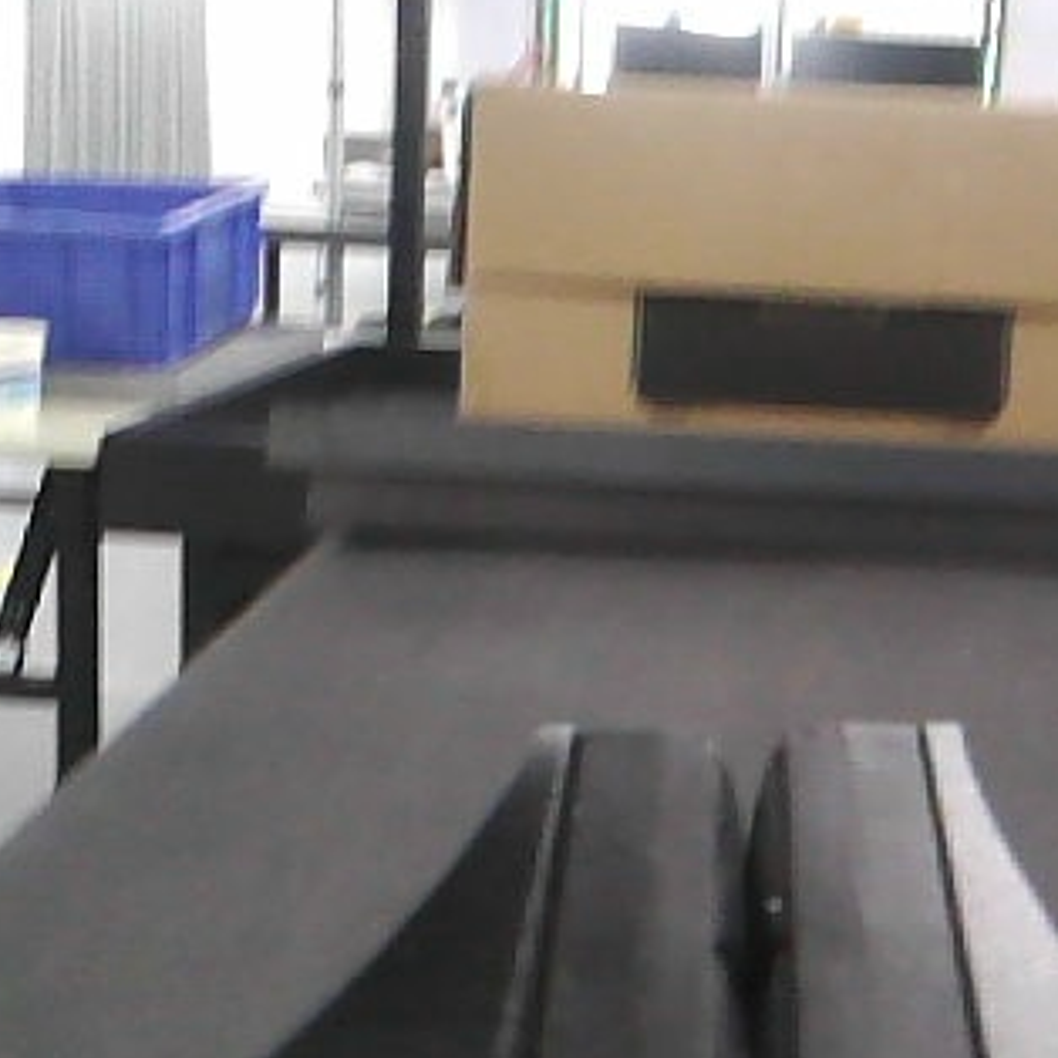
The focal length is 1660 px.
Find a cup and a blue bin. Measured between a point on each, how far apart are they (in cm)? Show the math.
Cup: pixel (1, 345), depth ~ 137.7 cm
Blue bin: pixel (143, 271), depth ~ 146.5 cm
Offset in the image plane ~ 10.8 cm
Depth offset = 146.5 - 137.7 = 8.8 cm
Total distance = sqrt(offset in the image plane**2 + depth offset**2) = sqrt(10.8**2 + 8.8**2) = 13.9 cm
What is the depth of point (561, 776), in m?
0.101
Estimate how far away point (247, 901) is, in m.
0.552
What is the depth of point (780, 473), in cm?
101.9
